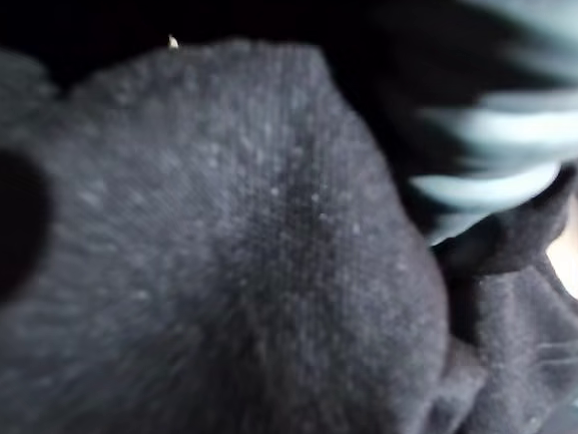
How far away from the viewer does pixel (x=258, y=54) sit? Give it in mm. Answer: The camera sees pixel (x=258, y=54) at a depth of 64 mm.
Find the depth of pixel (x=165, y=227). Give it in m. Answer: Seen from the camera, pixel (x=165, y=227) lies at a depth of 0.056 m.
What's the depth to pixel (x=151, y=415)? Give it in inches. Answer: In this image, the depth of pixel (x=151, y=415) is roughly 1.8 in.
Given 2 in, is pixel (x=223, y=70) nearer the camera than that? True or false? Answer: false
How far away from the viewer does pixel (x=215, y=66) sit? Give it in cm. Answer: The distance between the lens and pixel (x=215, y=66) is 6.3 cm.
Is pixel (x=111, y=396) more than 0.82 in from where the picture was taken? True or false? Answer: true
